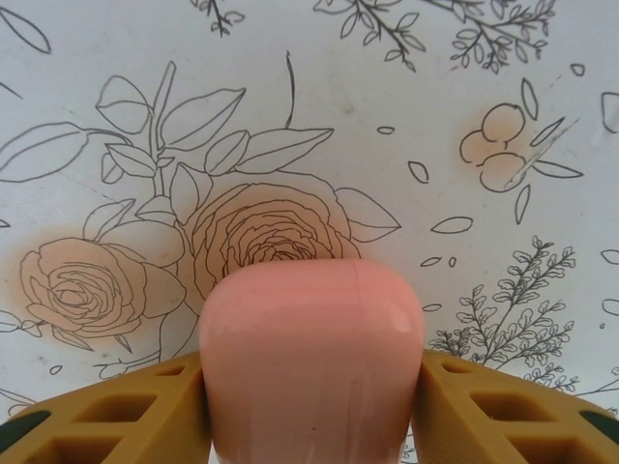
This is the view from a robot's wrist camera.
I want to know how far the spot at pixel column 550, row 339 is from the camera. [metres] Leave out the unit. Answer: 0.097
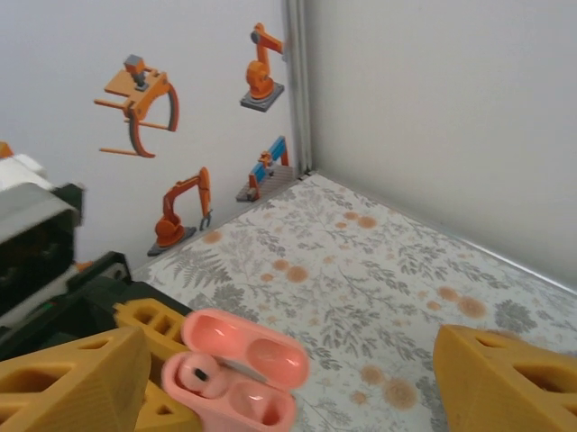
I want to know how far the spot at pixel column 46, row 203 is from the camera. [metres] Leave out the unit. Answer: 0.141
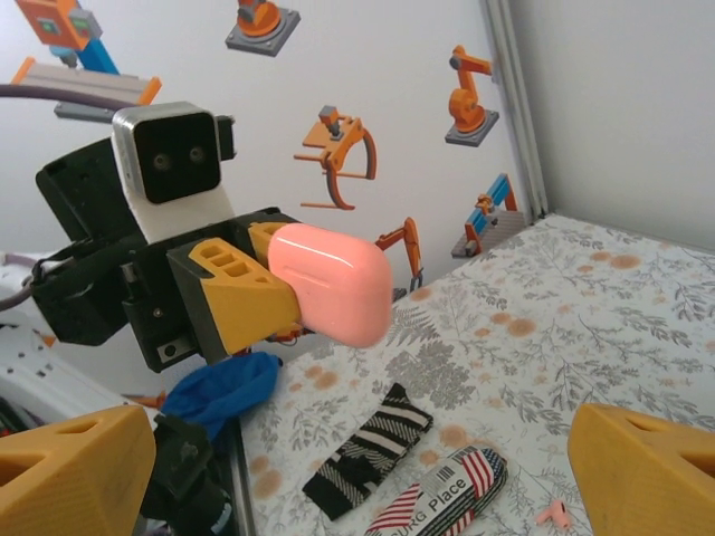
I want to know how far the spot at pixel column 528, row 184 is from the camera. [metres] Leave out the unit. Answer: 0.933
